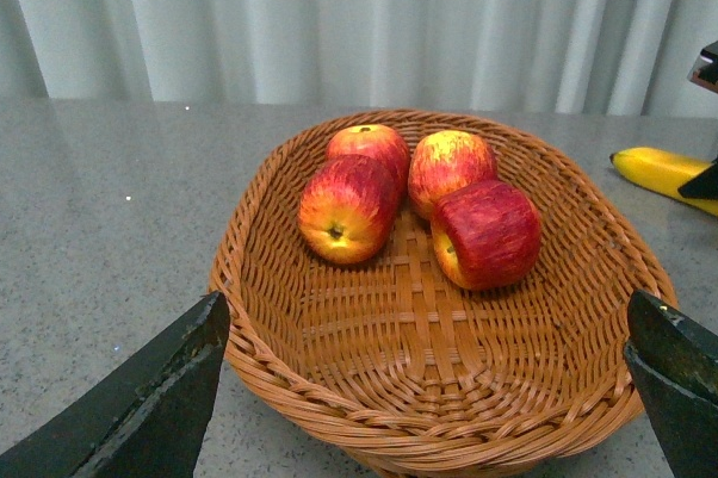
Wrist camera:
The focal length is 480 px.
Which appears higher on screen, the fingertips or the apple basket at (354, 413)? The fingertips are higher in the picture.
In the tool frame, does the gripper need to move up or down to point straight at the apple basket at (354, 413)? Move the gripper down.
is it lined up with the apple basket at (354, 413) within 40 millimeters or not nope
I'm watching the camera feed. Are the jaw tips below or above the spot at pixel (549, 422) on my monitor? In the photo, the jaw tips are above the spot at pixel (549, 422).
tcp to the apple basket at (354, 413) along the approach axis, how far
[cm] 3.3 centimeters ahead.
